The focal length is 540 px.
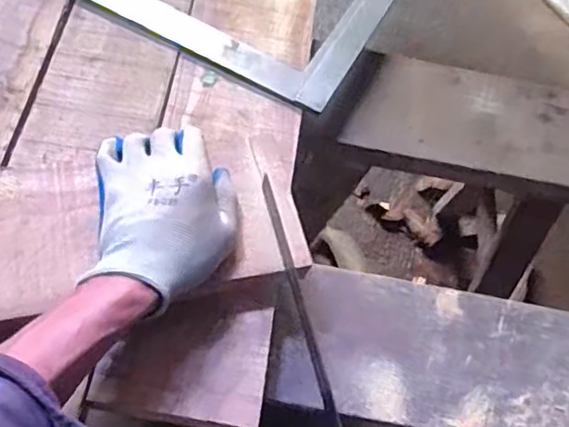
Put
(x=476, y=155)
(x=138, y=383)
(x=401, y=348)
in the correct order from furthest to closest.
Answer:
(x=476, y=155), (x=401, y=348), (x=138, y=383)

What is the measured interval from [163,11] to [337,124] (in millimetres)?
231

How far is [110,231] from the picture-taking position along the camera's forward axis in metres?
0.407

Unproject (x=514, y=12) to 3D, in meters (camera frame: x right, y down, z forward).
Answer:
(0.619, -0.546, 1.549)

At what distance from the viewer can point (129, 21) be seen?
1.943 ft

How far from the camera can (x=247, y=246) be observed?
17.43 inches

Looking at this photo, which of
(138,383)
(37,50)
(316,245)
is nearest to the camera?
(138,383)

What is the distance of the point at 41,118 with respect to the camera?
1.697 ft

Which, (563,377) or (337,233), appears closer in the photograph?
(563,377)

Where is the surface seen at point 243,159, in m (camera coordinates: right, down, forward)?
(-0.038, -0.049, 0.491)

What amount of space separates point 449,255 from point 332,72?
0.634 m

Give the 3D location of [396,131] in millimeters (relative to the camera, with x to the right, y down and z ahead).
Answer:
(124, -93, 631)

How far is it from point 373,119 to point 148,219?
1.077 feet

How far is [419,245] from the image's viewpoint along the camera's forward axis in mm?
1123

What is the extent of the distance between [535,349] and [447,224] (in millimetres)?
603

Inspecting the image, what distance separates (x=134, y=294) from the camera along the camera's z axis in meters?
0.356

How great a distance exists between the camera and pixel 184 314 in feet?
1.452

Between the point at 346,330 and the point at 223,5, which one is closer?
the point at 346,330

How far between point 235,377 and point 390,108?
0.372 metres

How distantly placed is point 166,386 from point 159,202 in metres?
0.143

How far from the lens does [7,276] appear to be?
40.5 cm

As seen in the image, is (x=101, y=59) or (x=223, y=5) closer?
(x=101, y=59)

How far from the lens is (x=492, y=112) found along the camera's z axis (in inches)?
25.78
